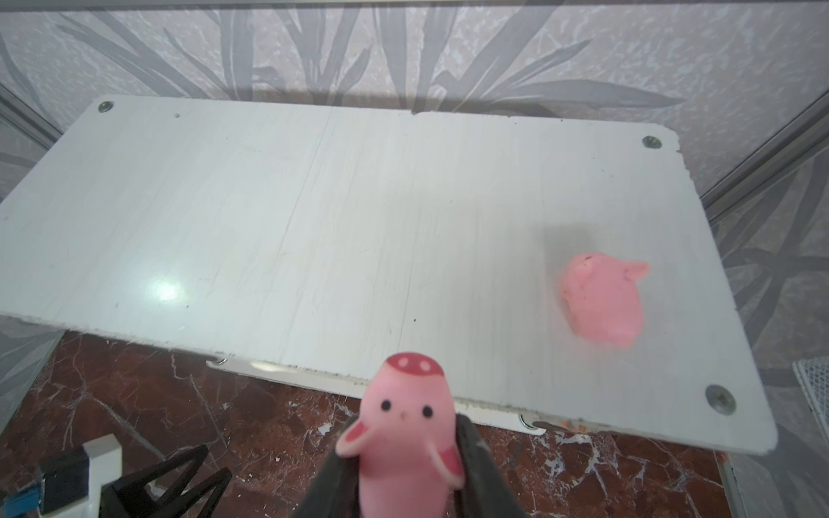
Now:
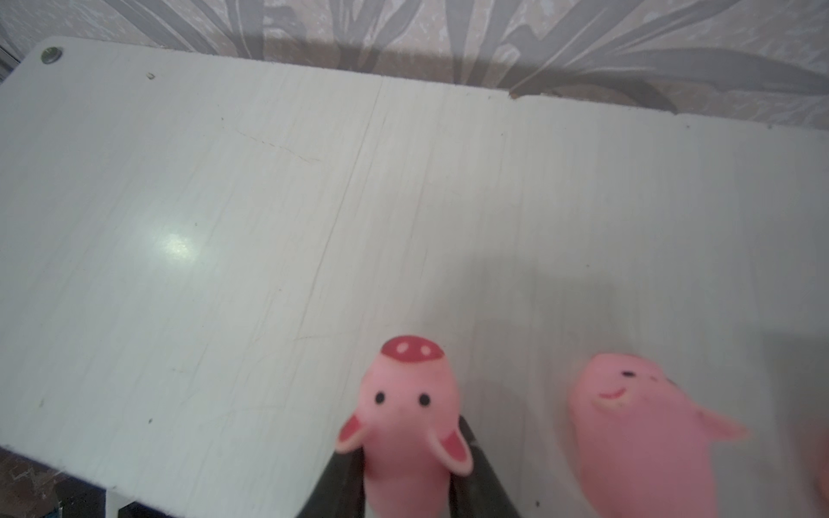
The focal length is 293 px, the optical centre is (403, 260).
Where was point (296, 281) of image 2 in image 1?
[277, 225]
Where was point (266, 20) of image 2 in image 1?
[254, 77]
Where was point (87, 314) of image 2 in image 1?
[143, 255]
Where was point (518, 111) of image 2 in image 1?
[416, 121]
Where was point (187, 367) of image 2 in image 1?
[210, 276]
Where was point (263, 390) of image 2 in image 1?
[257, 283]
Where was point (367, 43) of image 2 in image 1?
[332, 89]
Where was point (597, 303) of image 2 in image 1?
[455, 220]
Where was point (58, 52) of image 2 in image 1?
[110, 104]
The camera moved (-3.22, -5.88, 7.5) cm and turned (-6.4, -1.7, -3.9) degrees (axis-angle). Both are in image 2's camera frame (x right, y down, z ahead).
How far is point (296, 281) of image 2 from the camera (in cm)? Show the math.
In image 1: (277, 225)
Lens distortion: small
Without the rotation = (277, 225) rotated by (6.4, 1.7, 3.9) degrees = (288, 184)
Shift in y = 184 - 281 = -97 px
Pixels from centre = 184 - 260 = -76 px
Depth = (focal length × move down - pixels from centre × move ahead) / shift = (293 × (-5.88) - (-76) × 7.5) / (-97) = (-1722.84 - (-570)) / (-97) = -1152.84 / (-97) = 11.9 cm
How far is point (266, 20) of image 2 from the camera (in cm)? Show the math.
In image 1: (254, 77)
Lens distortion: small, but non-square pixels can throw off triangulation
Depth ≈ 32.6 cm
